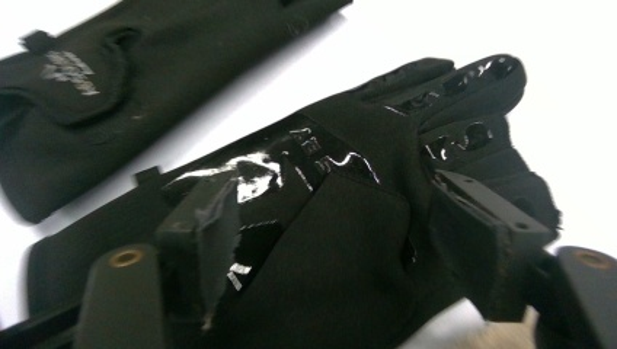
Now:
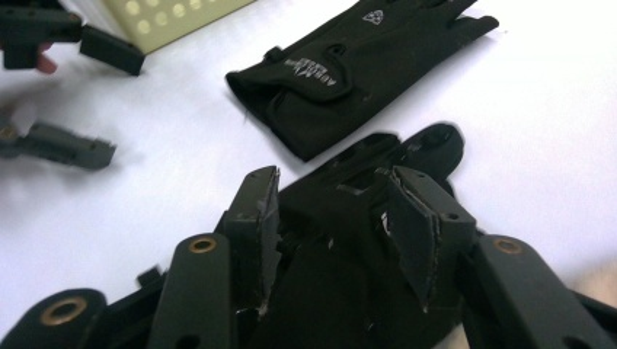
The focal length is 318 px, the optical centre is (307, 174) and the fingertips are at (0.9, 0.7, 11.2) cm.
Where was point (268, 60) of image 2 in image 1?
[29, 50]
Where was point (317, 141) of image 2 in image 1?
[54, 191]
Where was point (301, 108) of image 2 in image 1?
[46, 133]
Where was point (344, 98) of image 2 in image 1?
[105, 117]
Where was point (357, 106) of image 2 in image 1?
[123, 129]
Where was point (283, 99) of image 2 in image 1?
[21, 120]
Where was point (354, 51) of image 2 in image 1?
[151, 39]
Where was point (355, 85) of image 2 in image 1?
[130, 94]
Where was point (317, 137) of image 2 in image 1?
[55, 184]
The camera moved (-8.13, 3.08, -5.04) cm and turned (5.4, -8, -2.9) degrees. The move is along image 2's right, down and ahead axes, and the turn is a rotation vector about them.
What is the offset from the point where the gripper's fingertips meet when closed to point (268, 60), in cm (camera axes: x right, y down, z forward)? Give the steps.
Same point in image 1: (29, 50)
Lens distortion: small
Corrected for the turn = (29, 50) rotated by (-5.4, 8, 2.9) degrees = (111, 83)
Parallax in x = 111 - 268 = -157 px
Pixels from centre = 111 - 307 = -196 px
Depth = (focal length * move right - pixels from centre * move ahead) / parallax = (318 * (-8.13) - (-196) * (-5.04)) / (-157) = (-2585.34 - 987.84) / (-157) = -3573.18 / (-157) = 22.8 cm
Right of the camera = (x - centre x) * depth / focal length = (268 - 307) * 22.8 / 318 = -2.8 cm
Down from the camera = (y - centre y) * depth / focal length = (60 - 174) * 22.8 / 318 = -8.2 cm
From the fingertips = (right, down, depth) - fingertips = (-2.8, -8.2, 22.8) - (0.9, 0.7, 11.2) = (-3.7, -8.9, 11.6) cm
Would the fingertips close on that exact spot? no
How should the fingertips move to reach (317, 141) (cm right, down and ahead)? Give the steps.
Same point in image 1: (54, 191)
Lens distortion: small
Corrected for the turn = (54, 191) rotated by (-5.4, 8, 2.9) degrees = (117, 208)
Parallax in x = 117 - 317 = -200 px
Pixels from centre = 117 - 307 = -190 px
Depth = (focal length * move right - pixels from centre * move ahead) / parallax = (318 * (-8.13) - (-190) * (-5.04)) / (-200) = (-2585.34 - 957.6) / (-200) = -3542.94 / (-200) = 17.7 cm
Right of the camera = (x - centre x) * depth / focal length = (317 - 307) * 17.7 / 318 = 0.6 cm
Down from the camera = (y - centre y) * depth / focal length = (141 - 174) * 17.7 / 318 = -1.8 cm
From the fingertips = (right, down, depth) - fingertips = (0.6, -1.8, 17.7) - (0.9, 0.7, 11.2) = (-0.3, -2.5, 6.5) cm
Would the fingertips close on that exact spot? no
